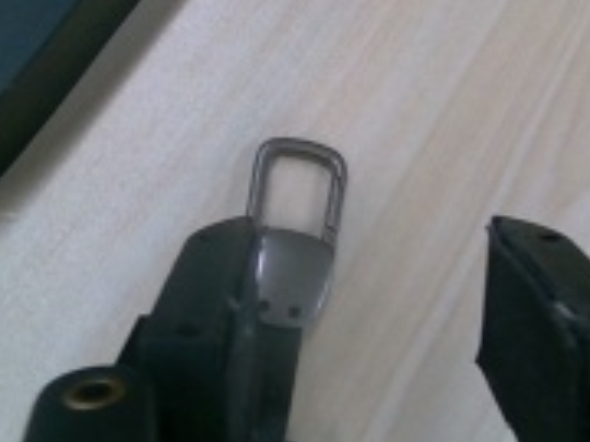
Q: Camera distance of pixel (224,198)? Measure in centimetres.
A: 16.2
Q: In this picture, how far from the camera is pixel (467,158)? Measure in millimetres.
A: 172
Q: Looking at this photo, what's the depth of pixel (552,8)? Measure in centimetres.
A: 18.1
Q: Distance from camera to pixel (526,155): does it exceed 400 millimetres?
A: no
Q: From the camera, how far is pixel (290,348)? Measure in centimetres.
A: 14.8
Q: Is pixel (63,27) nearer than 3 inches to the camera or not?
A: no
